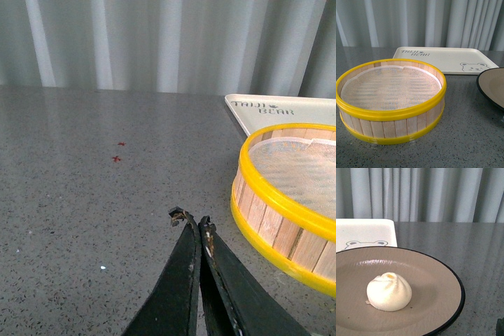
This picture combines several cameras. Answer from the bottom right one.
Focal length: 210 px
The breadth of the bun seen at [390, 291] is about 58 mm.
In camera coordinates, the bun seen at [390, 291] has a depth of 251 mm.
